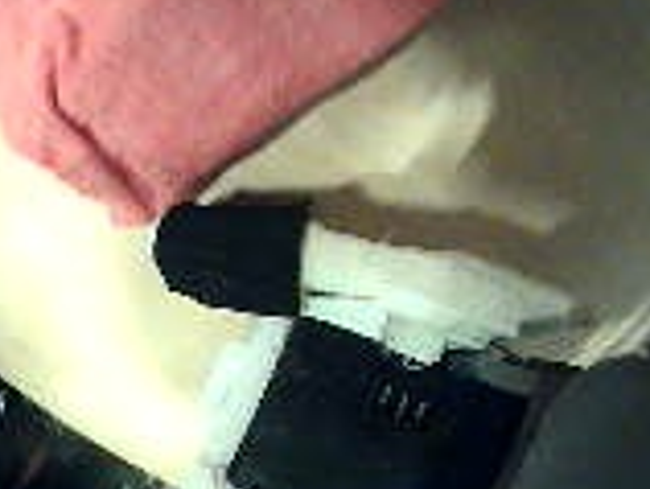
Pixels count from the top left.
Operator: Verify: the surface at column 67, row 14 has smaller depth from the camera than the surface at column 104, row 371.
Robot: yes
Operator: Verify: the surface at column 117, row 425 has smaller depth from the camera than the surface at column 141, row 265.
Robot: no
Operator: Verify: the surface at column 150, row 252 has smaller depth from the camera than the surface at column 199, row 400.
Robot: yes
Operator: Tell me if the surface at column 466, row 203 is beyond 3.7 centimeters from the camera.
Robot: yes
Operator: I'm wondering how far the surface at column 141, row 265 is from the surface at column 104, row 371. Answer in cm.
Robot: About 5.0 centimeters apart.
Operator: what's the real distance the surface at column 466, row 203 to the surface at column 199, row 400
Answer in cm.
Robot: That's roughly 8.3 centimeters.
